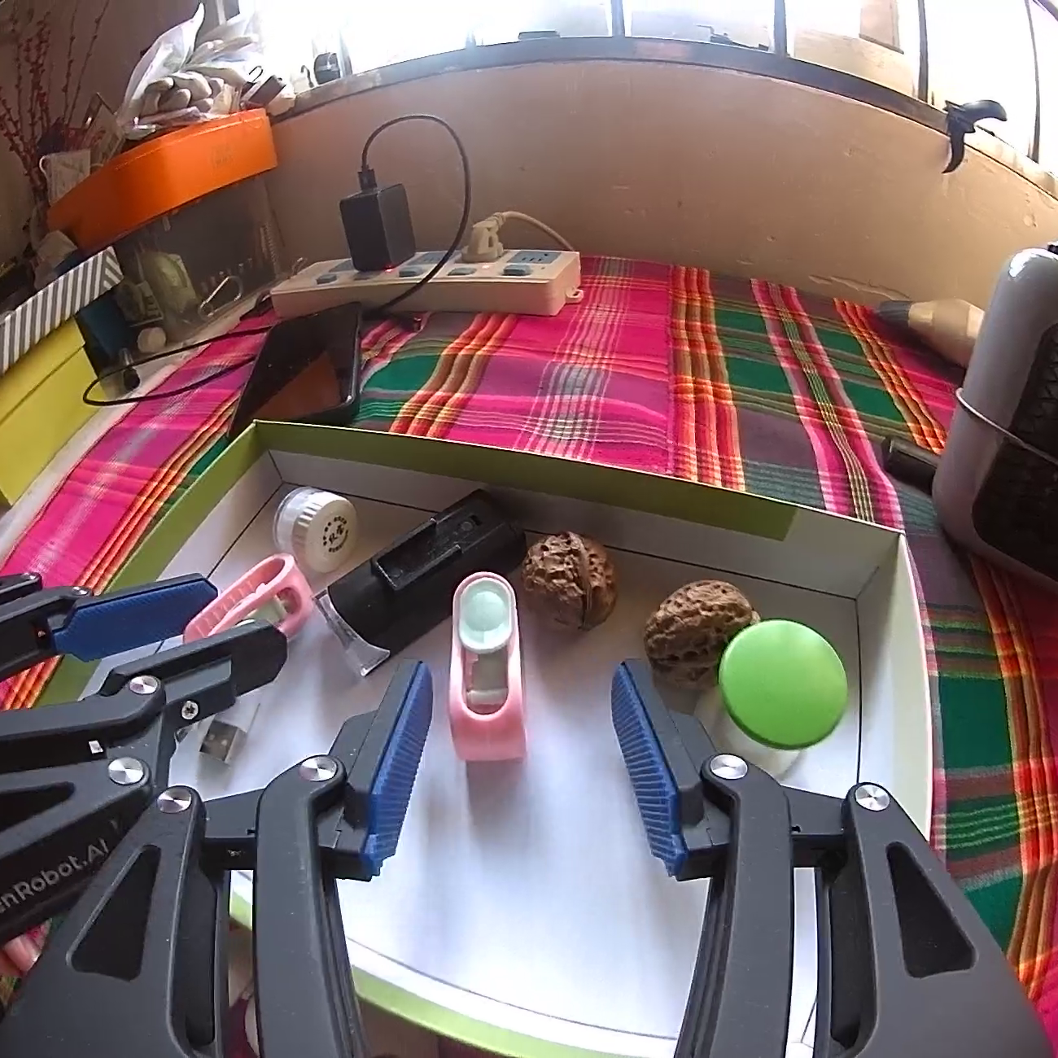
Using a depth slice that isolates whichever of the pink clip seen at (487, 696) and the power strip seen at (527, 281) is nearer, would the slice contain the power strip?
no

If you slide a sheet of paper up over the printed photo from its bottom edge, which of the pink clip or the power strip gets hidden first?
the pink clip

